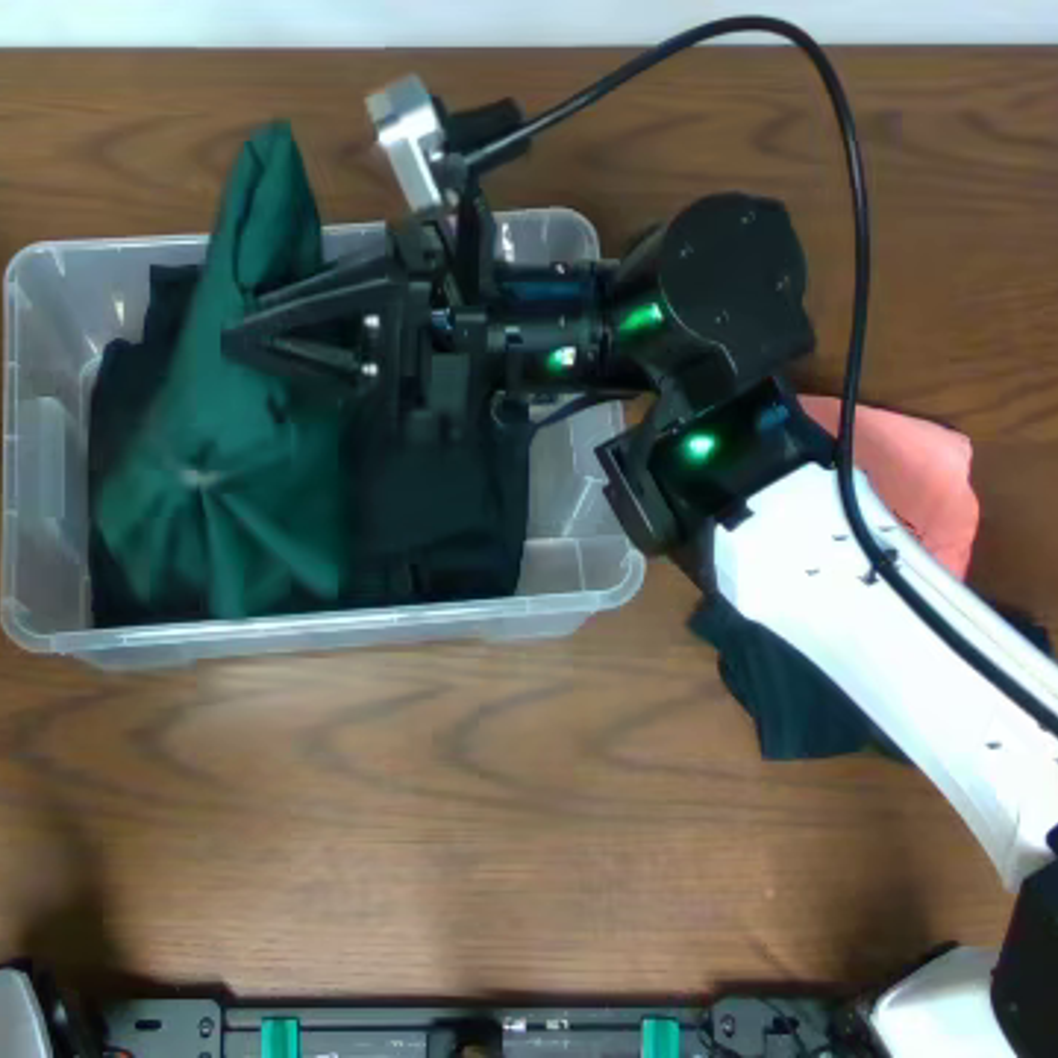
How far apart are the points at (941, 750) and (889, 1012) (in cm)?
24.6
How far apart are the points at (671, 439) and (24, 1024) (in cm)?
42.5
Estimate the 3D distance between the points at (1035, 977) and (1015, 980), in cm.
1.7
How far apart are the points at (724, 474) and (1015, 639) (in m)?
0.13
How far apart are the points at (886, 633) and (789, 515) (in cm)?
6.4
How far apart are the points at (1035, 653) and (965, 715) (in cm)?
3.6
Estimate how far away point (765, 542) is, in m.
0.52
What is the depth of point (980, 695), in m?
0.46
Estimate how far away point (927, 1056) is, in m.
0.64
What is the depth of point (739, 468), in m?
0.55
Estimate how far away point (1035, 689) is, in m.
0.46
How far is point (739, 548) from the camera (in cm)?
53.1
